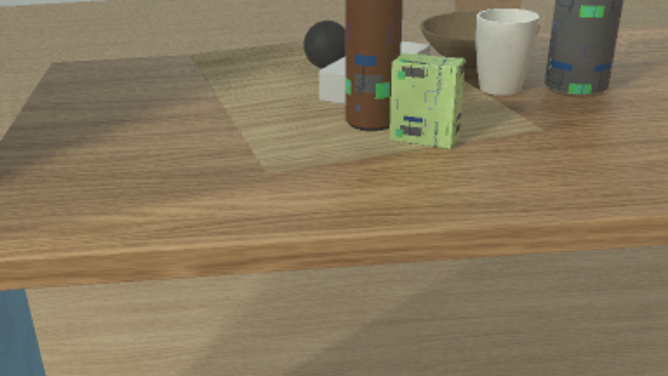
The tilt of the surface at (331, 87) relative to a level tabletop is 90 deg.
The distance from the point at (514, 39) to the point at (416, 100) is 16.6 centimeters.
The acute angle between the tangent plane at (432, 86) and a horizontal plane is 90 deg.
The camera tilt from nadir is 64 deg.
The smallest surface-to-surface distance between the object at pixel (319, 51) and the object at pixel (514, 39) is 15.4 centimeters.
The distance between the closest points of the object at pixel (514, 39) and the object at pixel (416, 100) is 12.3 centimeters.
